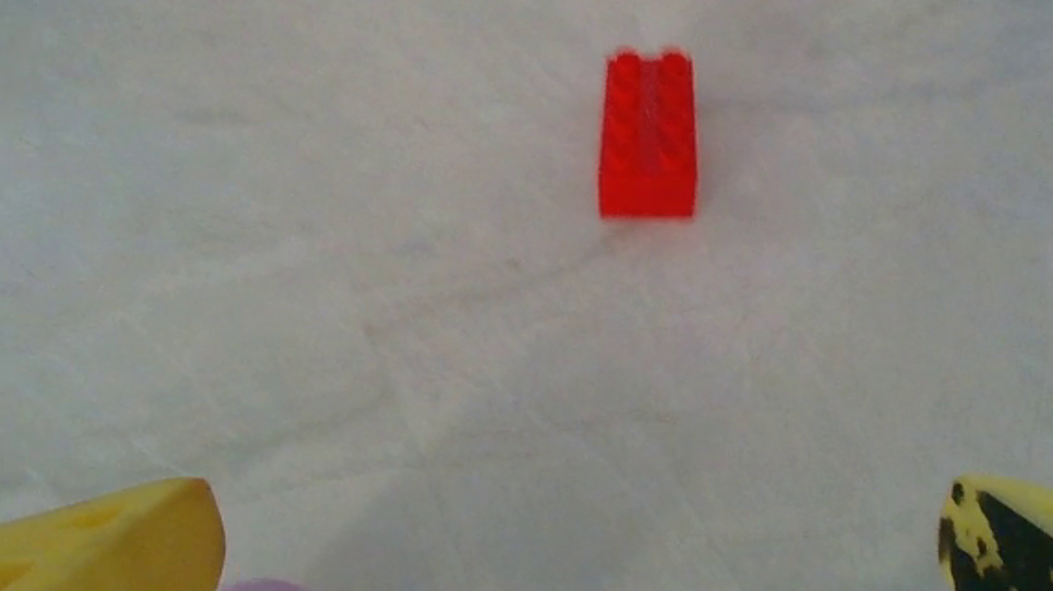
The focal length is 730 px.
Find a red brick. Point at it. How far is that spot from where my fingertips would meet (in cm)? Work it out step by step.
Where the fingertips would meet: pixel (579, 516), depth: about 9.3 cm
Red brick: pixel (649, 135), depth: about 23.9 cm
Ahead = object depth - fingertip depth = 23.9 - 9.3 = 14.6 cm
Right of the fingertips: about 2.5 cm
Down from the fingertips: about -7.0 cm
Straight-line distance = sqrt(ahead^2 + right^2 + down^2) = sqrt(14.6^2 + 2.5^2 + (-7.0)^2) = 16.4 cm
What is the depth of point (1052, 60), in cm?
28.2
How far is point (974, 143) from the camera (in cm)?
25.6
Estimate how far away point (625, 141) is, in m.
0.238
